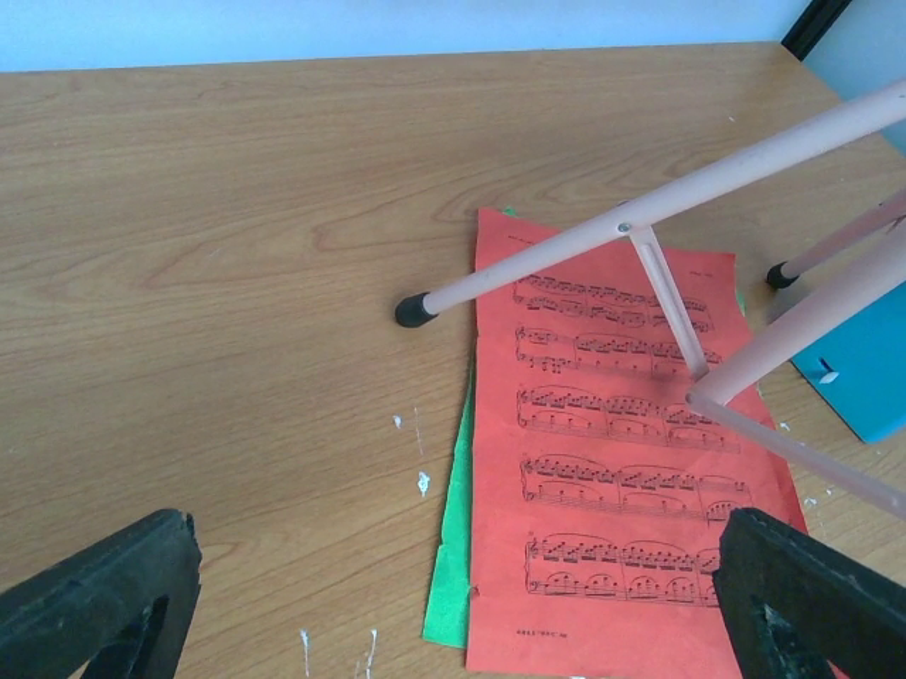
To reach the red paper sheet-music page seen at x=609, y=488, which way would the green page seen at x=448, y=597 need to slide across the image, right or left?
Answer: Right
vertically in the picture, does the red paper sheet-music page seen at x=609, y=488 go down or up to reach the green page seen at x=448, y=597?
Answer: Down
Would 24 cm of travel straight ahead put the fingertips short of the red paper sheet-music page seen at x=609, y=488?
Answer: No
